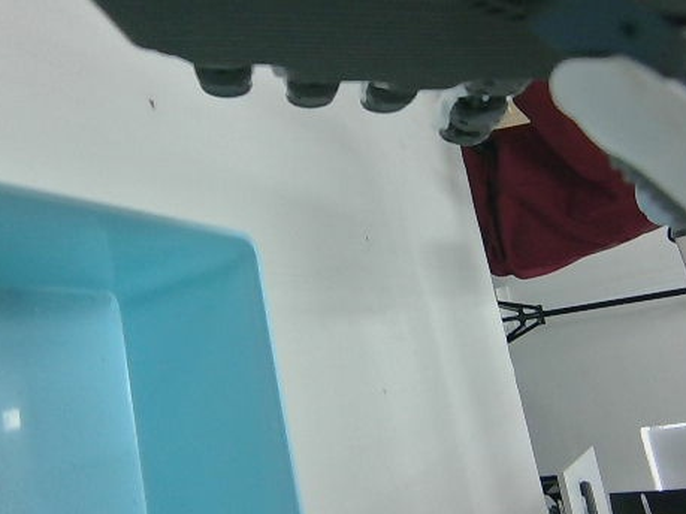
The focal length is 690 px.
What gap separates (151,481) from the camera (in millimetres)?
408

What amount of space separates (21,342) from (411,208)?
2.372 ft

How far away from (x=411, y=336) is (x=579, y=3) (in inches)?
32.36

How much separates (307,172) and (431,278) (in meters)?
0.363

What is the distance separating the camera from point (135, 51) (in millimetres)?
508

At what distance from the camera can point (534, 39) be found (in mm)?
90

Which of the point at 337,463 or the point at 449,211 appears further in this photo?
the point at 449,211

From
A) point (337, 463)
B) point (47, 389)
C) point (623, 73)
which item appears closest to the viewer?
point (623, 73)

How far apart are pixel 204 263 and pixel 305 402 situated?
0.239m

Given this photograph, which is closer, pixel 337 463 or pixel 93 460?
pixel 93 460

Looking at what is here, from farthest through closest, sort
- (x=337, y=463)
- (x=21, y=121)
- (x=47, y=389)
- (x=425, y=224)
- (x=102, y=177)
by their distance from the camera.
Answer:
1. (x=425, y=224)
2. (x=337, y=463)
3. (x=102, y=177)
4. (x=21, y=121)
5. (x=47, y=389)

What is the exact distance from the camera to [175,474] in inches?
15.77

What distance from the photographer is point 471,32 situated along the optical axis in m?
0.090

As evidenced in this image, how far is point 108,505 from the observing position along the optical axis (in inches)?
15.13

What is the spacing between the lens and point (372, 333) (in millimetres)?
772

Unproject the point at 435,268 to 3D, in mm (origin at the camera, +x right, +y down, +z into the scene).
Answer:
(141, 17, 1056)

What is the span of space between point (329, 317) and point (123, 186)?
0.283 m

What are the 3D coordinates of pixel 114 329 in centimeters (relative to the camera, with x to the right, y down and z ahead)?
(-14.0, 4.4, 42.1)

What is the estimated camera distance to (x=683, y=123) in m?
0.092

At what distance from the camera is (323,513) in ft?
1.932

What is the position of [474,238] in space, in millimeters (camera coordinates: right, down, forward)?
(251, -36, 1327)

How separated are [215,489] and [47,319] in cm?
13.3

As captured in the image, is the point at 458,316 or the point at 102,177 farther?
the point at 458,316
